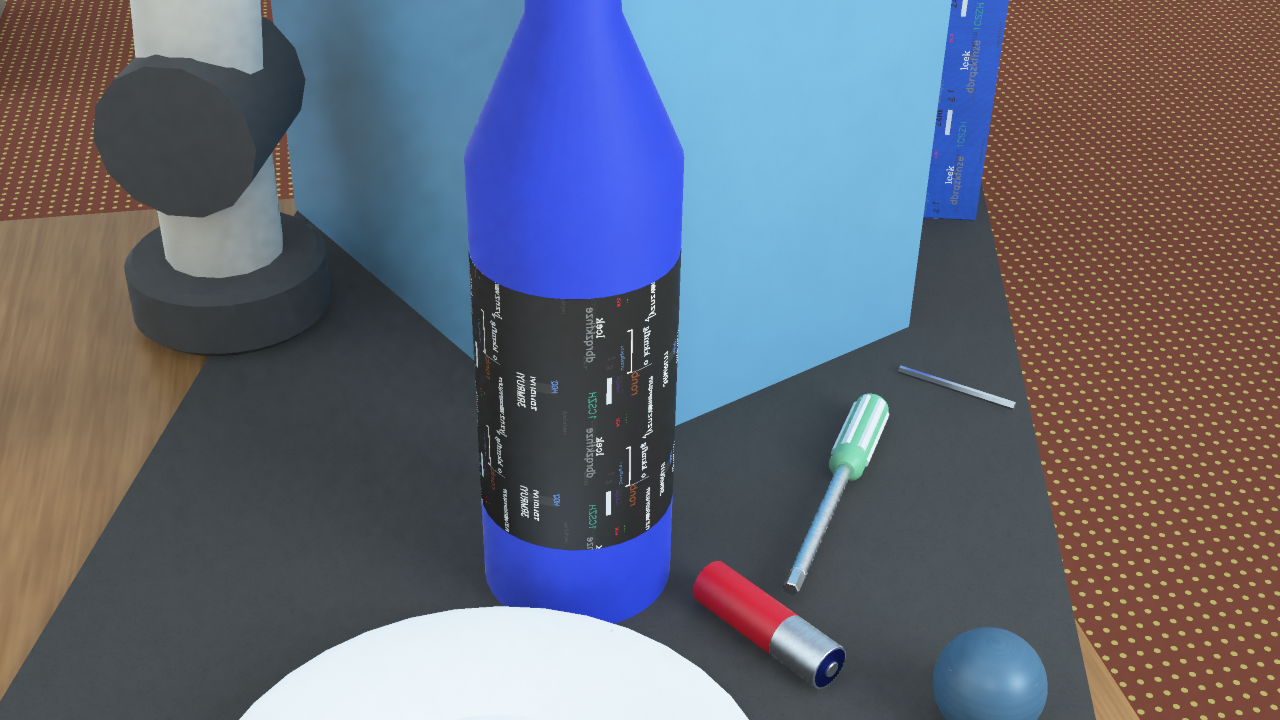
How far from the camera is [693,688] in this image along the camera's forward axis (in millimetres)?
551

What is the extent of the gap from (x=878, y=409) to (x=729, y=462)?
0.241ft

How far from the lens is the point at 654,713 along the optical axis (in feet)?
1.796

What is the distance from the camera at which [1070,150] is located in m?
2.864

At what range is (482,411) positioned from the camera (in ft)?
1.867

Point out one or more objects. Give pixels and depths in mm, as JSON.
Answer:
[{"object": "screwdriver", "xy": [844, 470], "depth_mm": 669}]

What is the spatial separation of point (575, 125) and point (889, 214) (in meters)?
0.285

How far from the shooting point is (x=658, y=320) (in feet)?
1.771

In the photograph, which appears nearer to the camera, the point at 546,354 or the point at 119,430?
the point at 546,354

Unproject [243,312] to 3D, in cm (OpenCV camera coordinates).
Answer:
(-19.3, -2.3, 74.5)

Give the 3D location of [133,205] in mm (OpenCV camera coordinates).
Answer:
(-865, -264, 2619)

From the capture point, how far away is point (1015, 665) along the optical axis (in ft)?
1.750

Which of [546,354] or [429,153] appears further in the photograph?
[429,153]

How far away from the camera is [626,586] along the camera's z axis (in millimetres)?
595

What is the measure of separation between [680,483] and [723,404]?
2.55 inches

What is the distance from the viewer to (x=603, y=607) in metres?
0.596

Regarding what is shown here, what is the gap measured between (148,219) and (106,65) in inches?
96.27

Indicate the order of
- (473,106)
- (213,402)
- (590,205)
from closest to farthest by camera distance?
(590,205)
(473,106)
(213,402)
